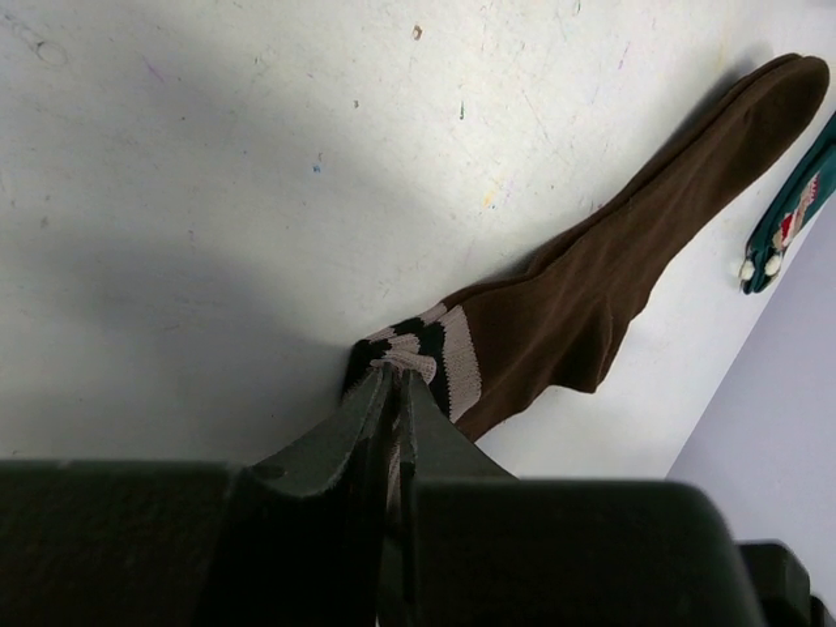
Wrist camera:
Query: Estimate how far the brown sock located at <503, 340> sits to the left or right of the gripper tips. Reply in plain English.
Result: Just about 3.8 cm right.
Query: What's the z-distance of the brown sock located at <503, 340> from the camera? Reply in plain English.
Result: Maybe 18.9 cm.
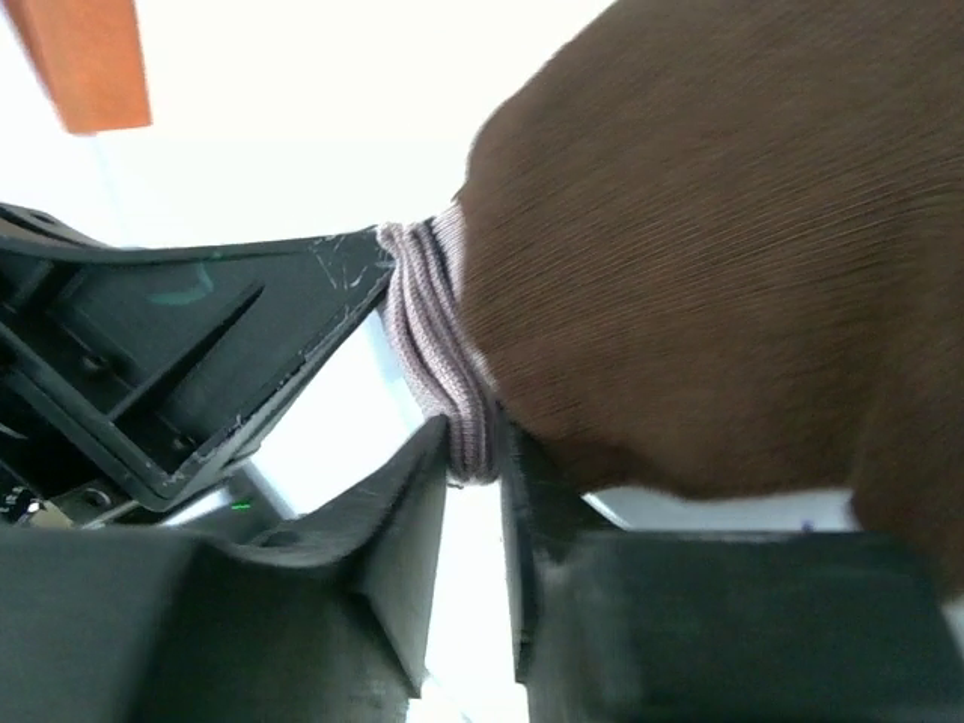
Query: Estimate how far the dark brown fabric sock located at <714, 204> sits to the left or right of the gripper tips. Reply in plain English.
Result: Just about 3.8 cm right.
Query: What's the z-distance of the dark brown fabric sock located at <714, 204> from the camera? Reply in plain English.
Result: Maybe 8.7 cm.
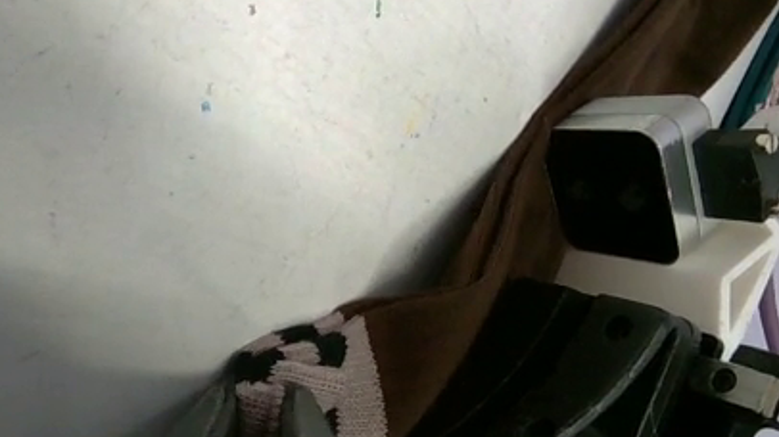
Query: Estimate how far the brown sock located at <378, 361> sits to the left or right of the gripper tips. Reply in plain English.
Result: Just about 2.7 cm right.
Query: What's the z-distance of the brown sock located at <378, 361> from the camera? Reply in plain English.
Result: Maybe 17.9 cm.
